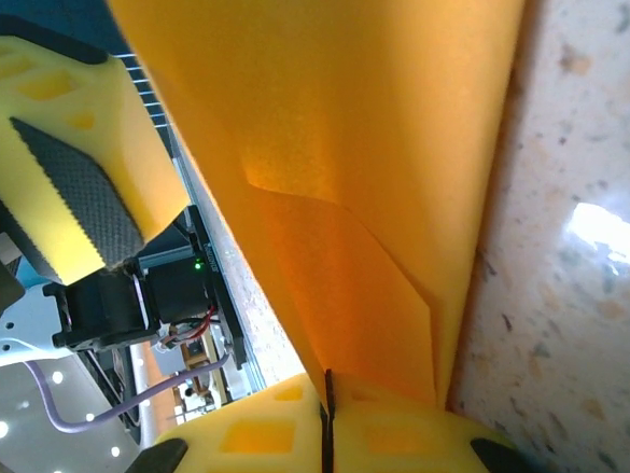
**Question:** In this image, is pixel (x=565, y=357) over 0.02m away from the camera?
**Answer:** Yes

**Question:** Is pixel (x=56, y=208) nearer to the point the photo was taken from than pixel (x=190, y=241)?
**Answer:** Yes

**Question:** For this image, determine the depth of pixel (x=99, y=97).
**Answer:** About 0.072m

**Question:** please estimate depth for the folded orange paper located at (x=331, y=136)
**Answer:** About 0.070m

**Question:** what's the real distance pixel (x=56, y=208) to the folded orange paper located at (x=331, y=136)
**Answer:** About 0.051m

**Question:** please estimate depth for pixel (x=122, y=237)
**Answer:** About 0.068m

**Question:** what is distance between pixel (x=99, y=97) and pixel (x=190, y=241)
**Answer:** About 0.428m

